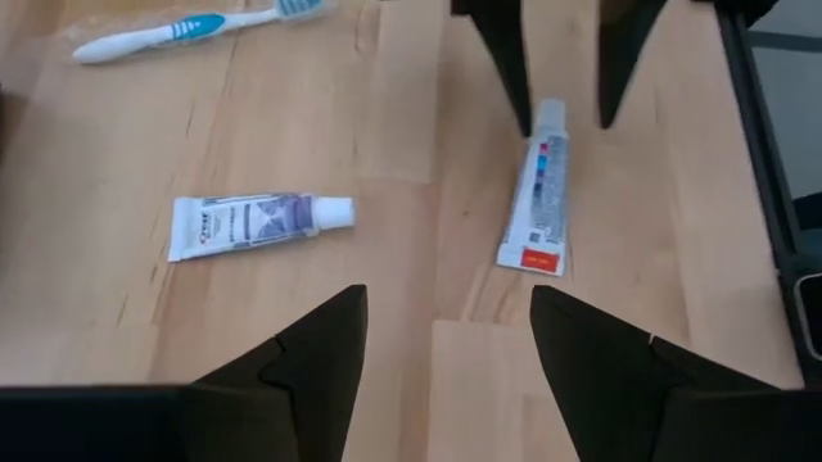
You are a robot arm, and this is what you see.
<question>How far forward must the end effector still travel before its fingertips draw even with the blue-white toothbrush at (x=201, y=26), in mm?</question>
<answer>About 192 millimeters.</answer>
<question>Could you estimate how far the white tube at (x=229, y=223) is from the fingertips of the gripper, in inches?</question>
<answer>About 6.0 inches.</answer>
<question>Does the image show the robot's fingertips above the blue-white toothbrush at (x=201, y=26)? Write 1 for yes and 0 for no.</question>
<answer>0.</answer>
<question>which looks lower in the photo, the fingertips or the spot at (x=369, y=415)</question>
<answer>The spot at (x=369, y=415).</answer>
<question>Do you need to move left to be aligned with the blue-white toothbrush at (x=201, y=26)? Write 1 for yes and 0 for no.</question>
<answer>1</answer>
